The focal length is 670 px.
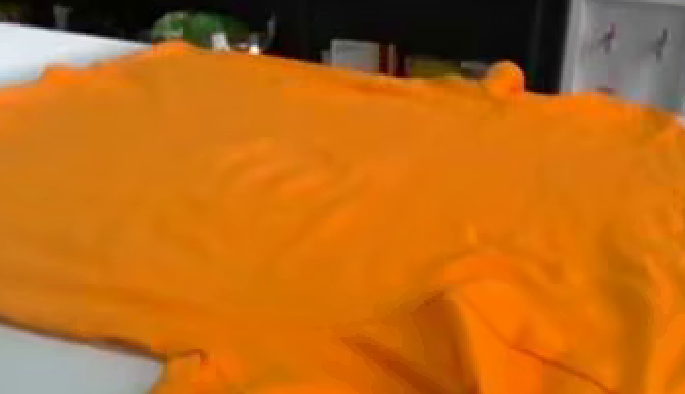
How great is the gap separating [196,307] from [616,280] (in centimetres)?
18.5

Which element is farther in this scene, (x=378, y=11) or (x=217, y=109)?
(x=378, y=11)

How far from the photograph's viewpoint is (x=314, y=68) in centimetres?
61.6

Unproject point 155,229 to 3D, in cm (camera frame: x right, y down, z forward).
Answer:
(-9.0, 1.7, 34.7)

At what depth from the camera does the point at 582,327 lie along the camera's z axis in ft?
0.88

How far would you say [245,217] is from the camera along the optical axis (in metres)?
0.36

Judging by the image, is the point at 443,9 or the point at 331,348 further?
the point at 443,9

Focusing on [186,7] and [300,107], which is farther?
[186,7]

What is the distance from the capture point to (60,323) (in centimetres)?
27.5

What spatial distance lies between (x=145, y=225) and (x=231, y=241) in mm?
47

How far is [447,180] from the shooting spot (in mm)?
398

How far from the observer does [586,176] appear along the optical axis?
1.316 ft

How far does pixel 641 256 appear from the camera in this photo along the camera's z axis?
309mm

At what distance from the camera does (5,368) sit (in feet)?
0.83

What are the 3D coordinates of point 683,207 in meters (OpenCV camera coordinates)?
(0.196, 0.005, 0.360)

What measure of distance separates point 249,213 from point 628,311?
197 mm

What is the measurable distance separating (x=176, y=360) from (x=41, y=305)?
75mm

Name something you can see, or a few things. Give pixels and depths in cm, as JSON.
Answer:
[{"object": "shirt", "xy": [261, 199], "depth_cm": 37.5}]
